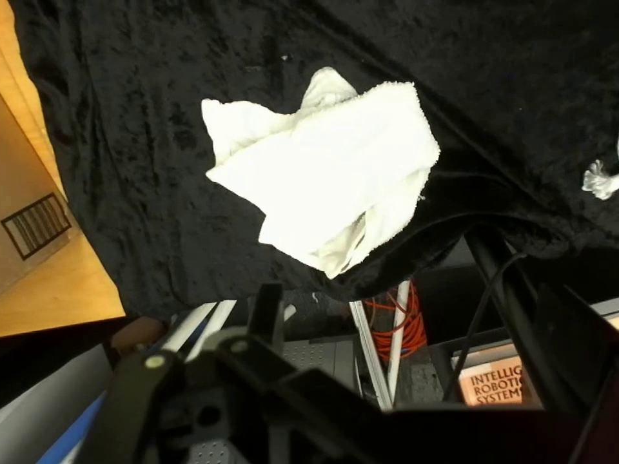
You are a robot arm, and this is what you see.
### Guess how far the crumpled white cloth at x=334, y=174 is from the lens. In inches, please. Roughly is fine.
Looks like 15 inches.

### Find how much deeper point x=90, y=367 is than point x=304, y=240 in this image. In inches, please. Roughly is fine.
Just about 35 inches.

